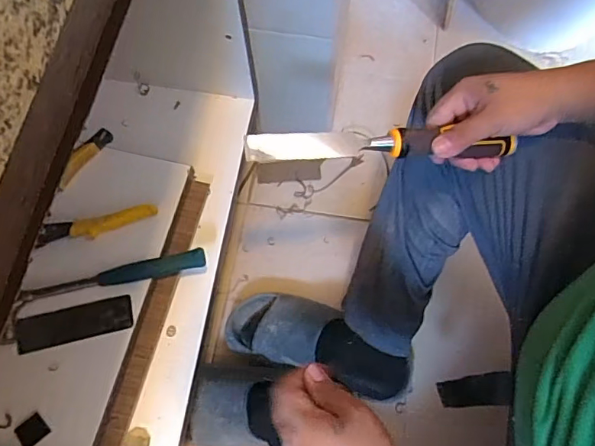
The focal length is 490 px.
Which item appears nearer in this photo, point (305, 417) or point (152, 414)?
point (305, 417)

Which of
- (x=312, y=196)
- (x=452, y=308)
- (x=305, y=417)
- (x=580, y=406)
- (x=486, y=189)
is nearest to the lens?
(x=580, y=406)

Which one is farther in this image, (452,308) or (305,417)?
(452,308)

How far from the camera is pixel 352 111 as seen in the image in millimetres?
926

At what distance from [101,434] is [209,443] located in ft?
0.553

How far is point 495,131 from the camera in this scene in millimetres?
449

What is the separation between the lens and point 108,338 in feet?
2.006

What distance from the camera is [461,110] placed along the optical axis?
47.5 cm

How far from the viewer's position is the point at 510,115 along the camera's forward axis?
44.0 cm

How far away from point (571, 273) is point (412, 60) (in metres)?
0.611

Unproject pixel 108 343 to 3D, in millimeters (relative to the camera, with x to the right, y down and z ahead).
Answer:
(-230, 147, 610)

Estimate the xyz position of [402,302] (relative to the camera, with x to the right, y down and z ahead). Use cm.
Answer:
(14.2, 10.7, 65.8)

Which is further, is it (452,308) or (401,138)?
(452,308)

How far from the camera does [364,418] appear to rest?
37.8 centimetres

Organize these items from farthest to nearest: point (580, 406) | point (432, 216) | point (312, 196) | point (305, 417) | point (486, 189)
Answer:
point (312, 196) > point (432, 216) > point (486, 189) > point (305, 417) > point (580, 406)

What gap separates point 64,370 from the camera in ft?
1.965

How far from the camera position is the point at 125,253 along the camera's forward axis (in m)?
0.633

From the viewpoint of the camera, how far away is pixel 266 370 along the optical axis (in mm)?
728

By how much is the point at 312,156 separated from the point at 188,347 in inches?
13.20

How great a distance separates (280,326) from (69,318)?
0.277 meters

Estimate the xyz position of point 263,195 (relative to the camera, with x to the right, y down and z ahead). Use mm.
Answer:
(-60, -48, 872)

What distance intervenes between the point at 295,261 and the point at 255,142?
41.0 cm

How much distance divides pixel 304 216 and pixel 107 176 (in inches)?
13.02
